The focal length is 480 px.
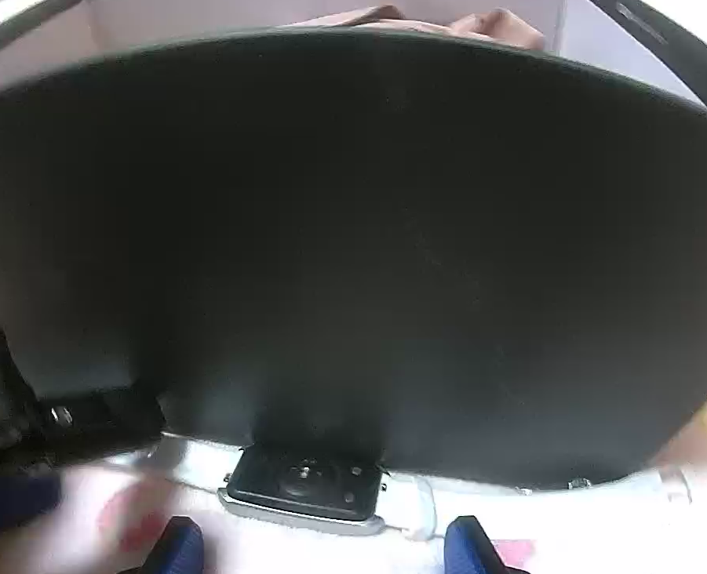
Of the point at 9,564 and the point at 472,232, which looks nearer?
the point at 472,232

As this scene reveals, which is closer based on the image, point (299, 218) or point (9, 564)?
point (299, 218)

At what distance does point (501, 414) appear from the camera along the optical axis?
9.9 centimetres

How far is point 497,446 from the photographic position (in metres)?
0.11

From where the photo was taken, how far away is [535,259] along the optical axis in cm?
6.9

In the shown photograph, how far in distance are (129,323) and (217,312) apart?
2.2cm

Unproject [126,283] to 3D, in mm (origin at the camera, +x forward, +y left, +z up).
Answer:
(84, 42, 2)

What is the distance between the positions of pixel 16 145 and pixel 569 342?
100 millimetres

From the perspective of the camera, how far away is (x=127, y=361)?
104 mm

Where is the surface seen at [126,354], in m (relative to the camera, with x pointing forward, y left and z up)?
(0.101, 0.051, -0.014)

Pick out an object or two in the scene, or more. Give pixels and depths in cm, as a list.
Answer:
- black box (330, 254): 7.5 cm

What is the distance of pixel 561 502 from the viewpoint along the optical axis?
0.381 feet

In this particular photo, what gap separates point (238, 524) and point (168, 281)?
2.79 inches

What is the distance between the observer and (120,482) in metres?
0.12

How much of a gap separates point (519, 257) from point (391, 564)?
0.08 m

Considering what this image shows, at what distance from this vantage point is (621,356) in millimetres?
80

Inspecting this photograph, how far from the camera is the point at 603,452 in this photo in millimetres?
104
